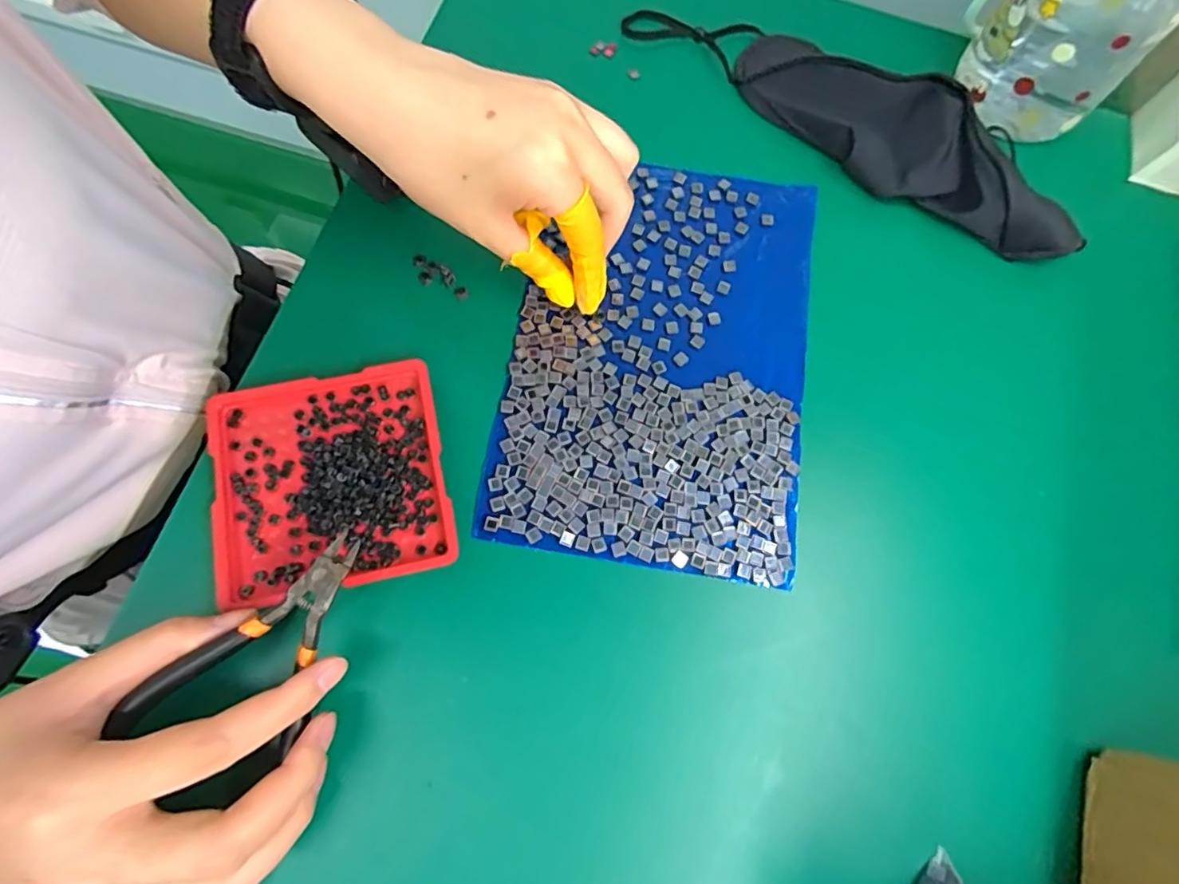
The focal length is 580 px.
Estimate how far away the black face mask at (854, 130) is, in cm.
33.9
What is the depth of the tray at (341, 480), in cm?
26.4
